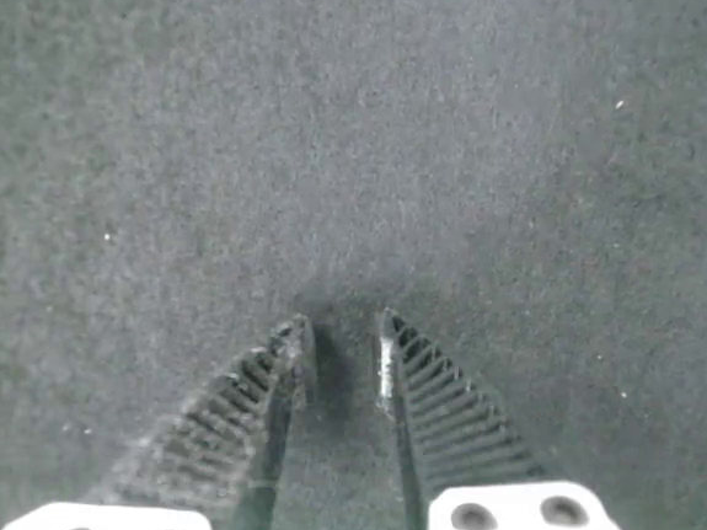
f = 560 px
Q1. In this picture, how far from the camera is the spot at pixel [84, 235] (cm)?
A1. Roughly 12.0cm.

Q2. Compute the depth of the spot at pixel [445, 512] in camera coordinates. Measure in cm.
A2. Roughly 7.6cm.

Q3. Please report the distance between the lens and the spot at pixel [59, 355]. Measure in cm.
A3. Roughly 12.2cm.

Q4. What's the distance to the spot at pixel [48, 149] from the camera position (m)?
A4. Roughly 0.118m.

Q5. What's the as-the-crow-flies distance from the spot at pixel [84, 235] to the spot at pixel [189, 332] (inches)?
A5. Roughly 1.2in.

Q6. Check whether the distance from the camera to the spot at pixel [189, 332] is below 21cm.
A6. Yes.

